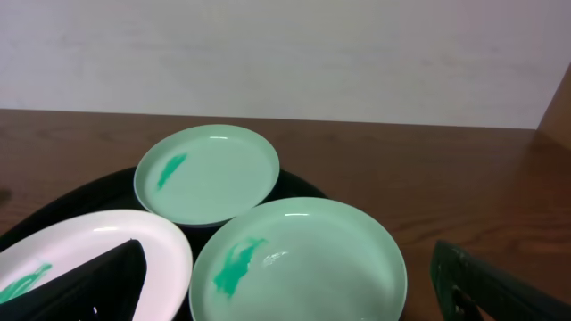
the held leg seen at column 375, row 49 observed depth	Not in the image
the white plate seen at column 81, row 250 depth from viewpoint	11 inches
